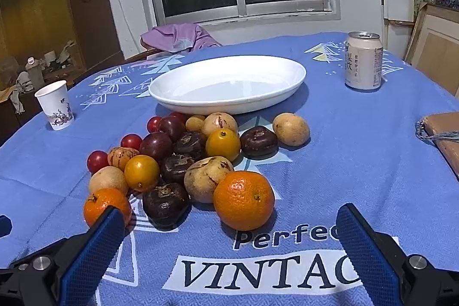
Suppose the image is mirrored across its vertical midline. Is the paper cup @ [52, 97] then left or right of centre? Right.
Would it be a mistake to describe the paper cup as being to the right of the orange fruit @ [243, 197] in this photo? Yes.
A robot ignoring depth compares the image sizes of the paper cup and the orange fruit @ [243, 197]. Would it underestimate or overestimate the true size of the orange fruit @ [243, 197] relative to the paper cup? Overestimate.
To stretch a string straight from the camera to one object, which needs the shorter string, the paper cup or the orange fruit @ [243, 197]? The orange fruit.
